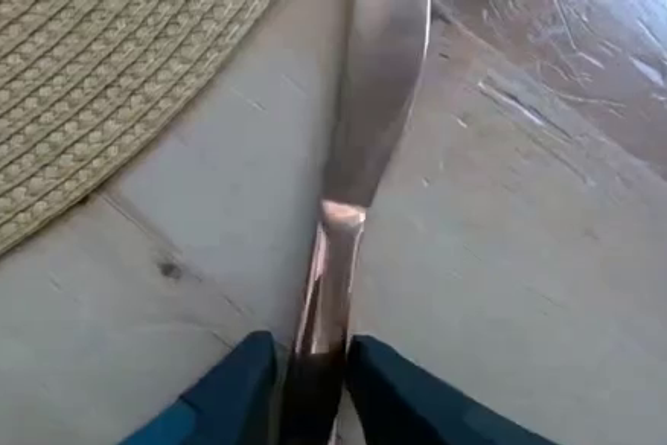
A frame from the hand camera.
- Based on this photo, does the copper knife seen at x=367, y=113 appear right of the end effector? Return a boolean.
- true
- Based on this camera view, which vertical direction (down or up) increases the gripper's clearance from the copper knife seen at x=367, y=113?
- down
